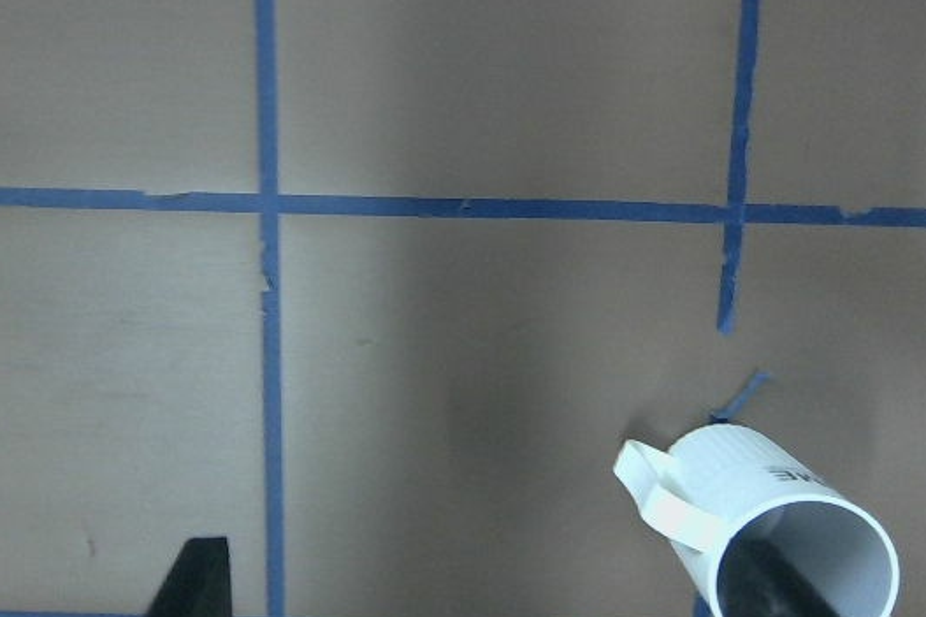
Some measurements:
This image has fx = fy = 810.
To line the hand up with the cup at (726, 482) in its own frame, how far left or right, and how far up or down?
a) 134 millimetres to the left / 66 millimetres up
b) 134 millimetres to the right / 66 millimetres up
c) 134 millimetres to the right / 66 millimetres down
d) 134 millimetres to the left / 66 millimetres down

c

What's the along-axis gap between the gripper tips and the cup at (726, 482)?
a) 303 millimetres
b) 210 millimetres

b

